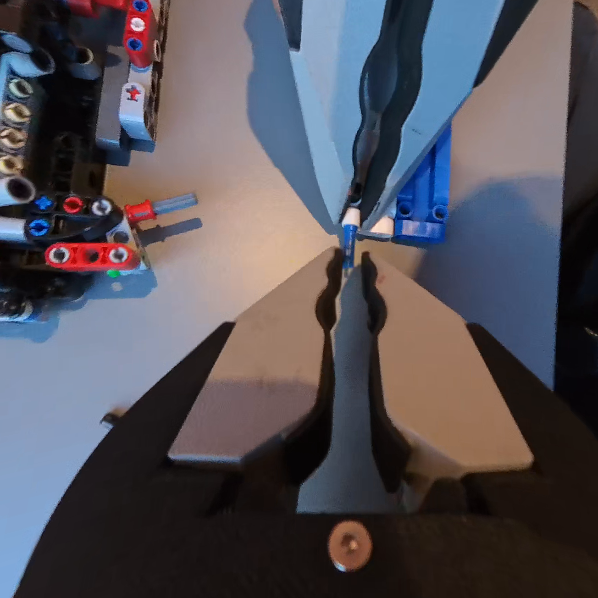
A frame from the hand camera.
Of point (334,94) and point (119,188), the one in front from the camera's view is point (334,94).
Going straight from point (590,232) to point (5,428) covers 299 millimeters.
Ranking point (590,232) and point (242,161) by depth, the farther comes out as point (590,232).
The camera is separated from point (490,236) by 168 millimeters.
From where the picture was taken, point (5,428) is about 145 millimeters away.
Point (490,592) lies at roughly 44 millimeters from the camera.
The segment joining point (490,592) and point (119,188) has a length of 166 millimeters.
